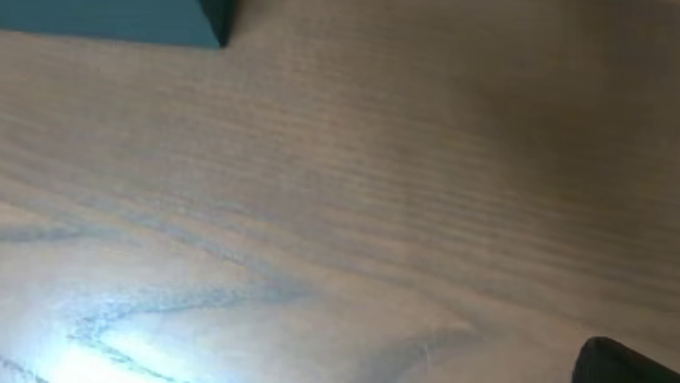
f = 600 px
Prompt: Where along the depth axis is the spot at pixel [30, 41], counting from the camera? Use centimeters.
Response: 29.2 cm

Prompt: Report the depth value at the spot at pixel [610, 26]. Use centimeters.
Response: 30.6 cm

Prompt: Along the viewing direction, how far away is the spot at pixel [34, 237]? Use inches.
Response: 11.2 in

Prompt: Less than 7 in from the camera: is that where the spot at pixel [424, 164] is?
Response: no

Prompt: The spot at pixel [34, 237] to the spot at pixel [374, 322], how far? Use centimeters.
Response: 17.1 cm

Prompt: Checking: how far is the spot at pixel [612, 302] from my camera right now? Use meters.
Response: 0.295 m

